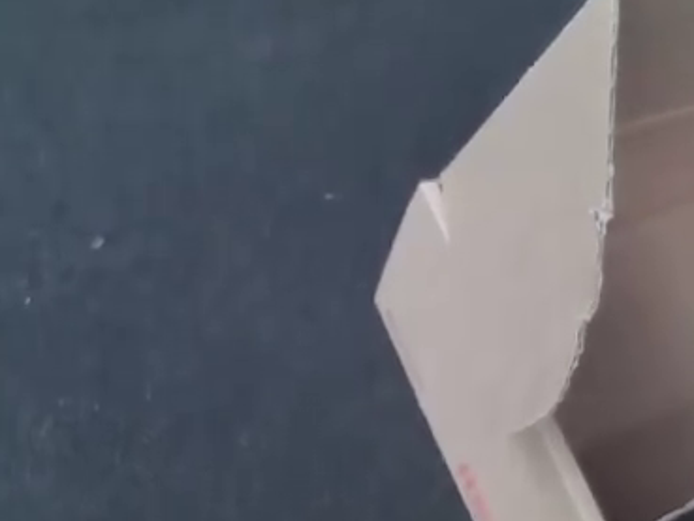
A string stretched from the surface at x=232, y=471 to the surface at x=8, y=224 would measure 13.2cm.
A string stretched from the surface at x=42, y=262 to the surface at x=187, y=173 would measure 7.1cm.
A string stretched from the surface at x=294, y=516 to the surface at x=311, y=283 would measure 9.3cm.
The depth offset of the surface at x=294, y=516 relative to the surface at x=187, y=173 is -5.7cm.
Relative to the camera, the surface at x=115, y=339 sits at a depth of 38.0cm.
